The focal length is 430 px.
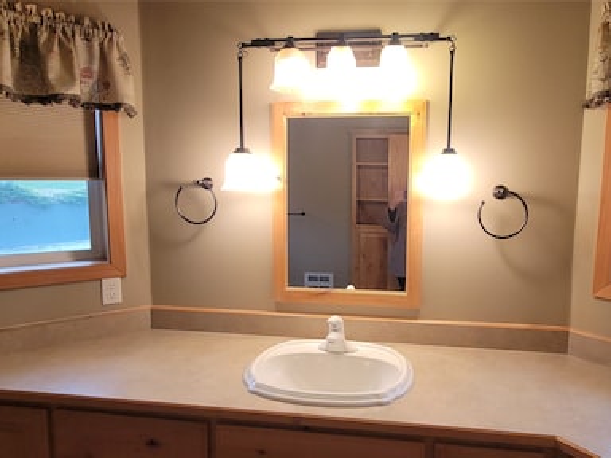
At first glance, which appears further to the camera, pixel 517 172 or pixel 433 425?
pixel 517 172

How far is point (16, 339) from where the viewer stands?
1683 mm

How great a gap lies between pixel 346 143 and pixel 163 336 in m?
1.04

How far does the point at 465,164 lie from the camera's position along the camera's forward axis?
1.50 meters

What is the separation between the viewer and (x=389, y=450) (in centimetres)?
113

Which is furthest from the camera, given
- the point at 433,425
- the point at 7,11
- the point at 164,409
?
the point at 7,11

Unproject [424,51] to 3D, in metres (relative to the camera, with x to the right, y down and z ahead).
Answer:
(0.43, -0.63, 1.51)

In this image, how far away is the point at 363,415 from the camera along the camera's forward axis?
3.71ft

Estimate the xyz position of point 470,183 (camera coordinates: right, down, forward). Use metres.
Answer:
(0.60, -0.16, 1.51)

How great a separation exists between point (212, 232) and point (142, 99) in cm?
59

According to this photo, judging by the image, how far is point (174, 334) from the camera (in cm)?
182

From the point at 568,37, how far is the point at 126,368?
6.01 feet

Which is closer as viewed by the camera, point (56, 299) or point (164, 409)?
point (164, 409)

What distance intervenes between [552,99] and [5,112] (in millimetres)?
1874

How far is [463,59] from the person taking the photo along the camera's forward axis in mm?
1472

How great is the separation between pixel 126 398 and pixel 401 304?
3.09 ft

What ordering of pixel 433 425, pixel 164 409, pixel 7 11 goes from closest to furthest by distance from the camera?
pixel 433 425
pixel 164 409
pixel 7 11

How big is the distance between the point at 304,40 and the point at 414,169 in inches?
24.0

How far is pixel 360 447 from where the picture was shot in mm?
1152

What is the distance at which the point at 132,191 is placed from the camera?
1816mm

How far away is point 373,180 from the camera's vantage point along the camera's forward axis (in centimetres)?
159

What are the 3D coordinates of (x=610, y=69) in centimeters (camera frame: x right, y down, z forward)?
(90, -47, 118)
